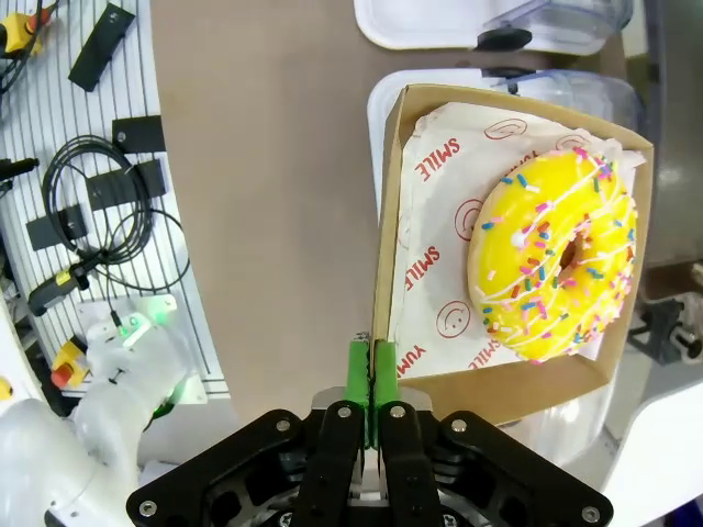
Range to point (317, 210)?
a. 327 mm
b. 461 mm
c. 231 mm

b

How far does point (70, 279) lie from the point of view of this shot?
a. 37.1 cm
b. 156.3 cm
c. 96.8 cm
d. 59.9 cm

d

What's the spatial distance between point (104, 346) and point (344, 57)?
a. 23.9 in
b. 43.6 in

a

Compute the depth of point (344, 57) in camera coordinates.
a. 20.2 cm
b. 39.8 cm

b

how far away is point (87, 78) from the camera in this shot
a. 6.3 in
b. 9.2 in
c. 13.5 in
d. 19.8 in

d

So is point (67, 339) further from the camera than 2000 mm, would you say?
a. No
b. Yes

a

